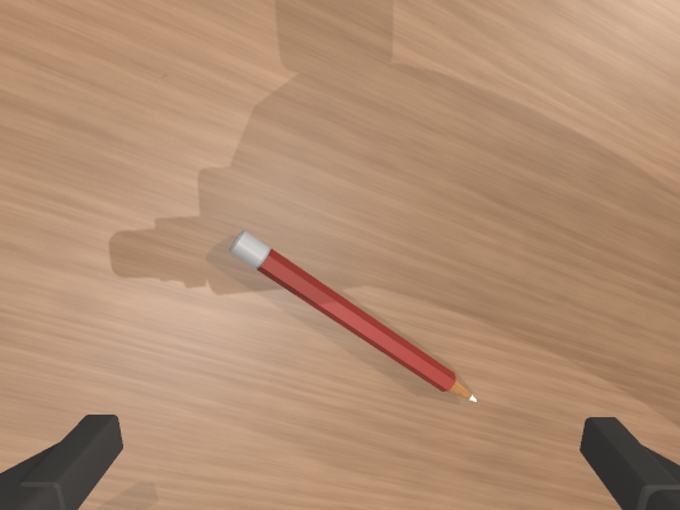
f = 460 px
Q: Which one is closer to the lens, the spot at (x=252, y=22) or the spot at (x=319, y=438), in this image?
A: the spot at (x=252, y=22)
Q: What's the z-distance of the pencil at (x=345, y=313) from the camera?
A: around 7.3 inches
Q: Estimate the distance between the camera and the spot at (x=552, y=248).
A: around 8.2 inches
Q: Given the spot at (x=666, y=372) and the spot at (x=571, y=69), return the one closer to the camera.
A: the spot at (x=571, y=69)
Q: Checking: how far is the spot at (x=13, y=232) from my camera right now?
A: around 6.6 inches
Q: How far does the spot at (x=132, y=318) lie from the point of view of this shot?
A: around 7.1 inches
